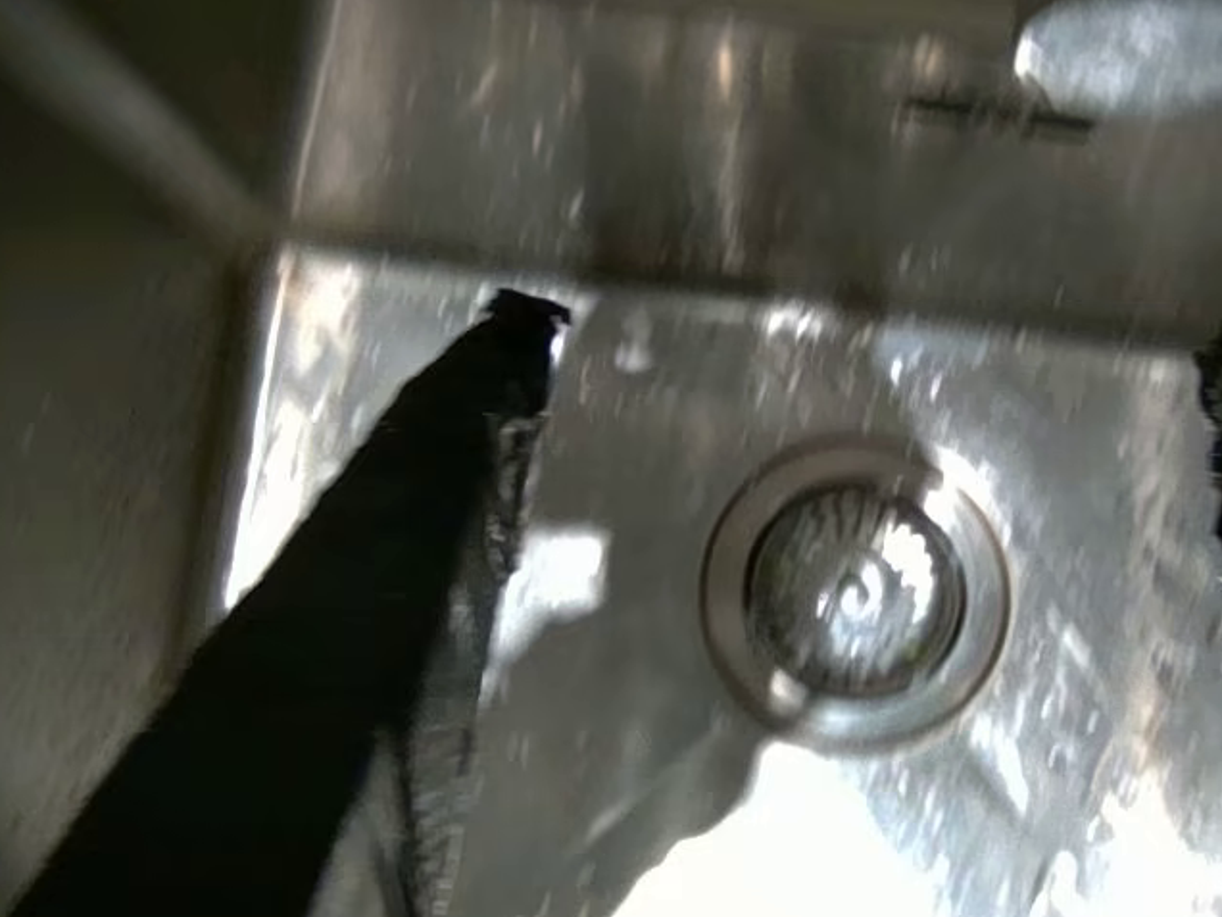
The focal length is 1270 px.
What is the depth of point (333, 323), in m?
0.455
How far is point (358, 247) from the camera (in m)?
0.448
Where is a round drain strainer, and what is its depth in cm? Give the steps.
Pixel: (850, 579)
Endpoints: (704, 593), (1005, 593)
Size in pixels = 1005 − 704 = 301 px
Actual size ≈ 10.9 cm
Distance = focal length × actual size ÷ size in pixels = 1270 × 10.9 ÷ 301 = 46.0 cm
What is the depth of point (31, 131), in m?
0.308
